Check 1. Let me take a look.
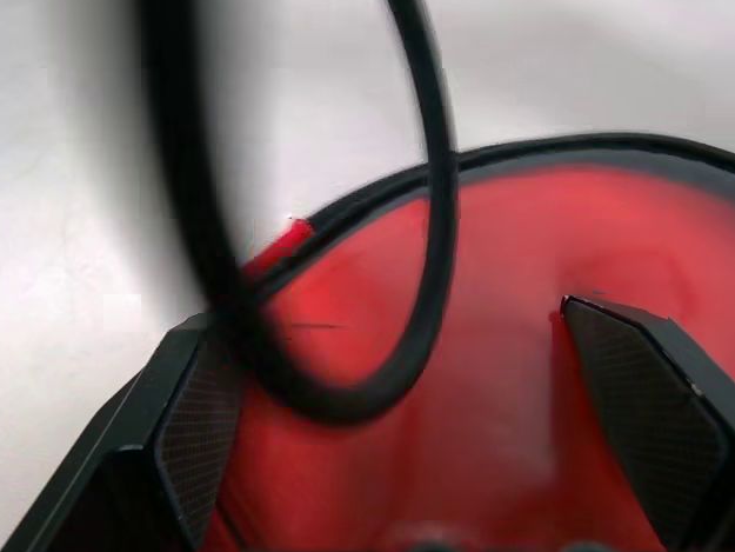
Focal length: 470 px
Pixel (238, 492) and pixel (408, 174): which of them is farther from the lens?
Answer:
pixel (408, 174)
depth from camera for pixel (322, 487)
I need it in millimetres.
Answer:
81 millimetres
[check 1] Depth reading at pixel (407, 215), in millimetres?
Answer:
106 millimetres
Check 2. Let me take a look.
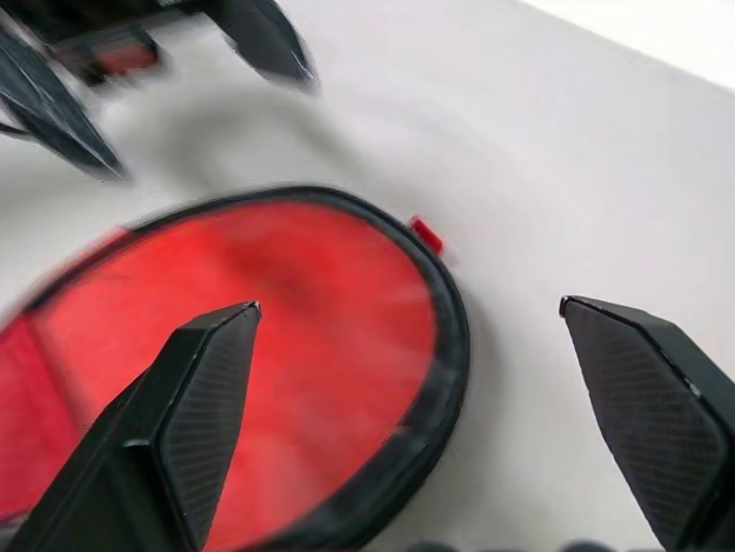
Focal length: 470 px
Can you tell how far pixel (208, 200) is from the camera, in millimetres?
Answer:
240 millimetres
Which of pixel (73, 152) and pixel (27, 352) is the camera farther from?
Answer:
pixel (27, 352)
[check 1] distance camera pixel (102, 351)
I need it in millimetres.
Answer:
99 millimetres
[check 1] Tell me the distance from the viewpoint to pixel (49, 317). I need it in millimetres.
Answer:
102 millimetres
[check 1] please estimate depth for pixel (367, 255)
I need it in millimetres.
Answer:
99 millimetres
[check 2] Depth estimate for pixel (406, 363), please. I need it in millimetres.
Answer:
175 millimetres
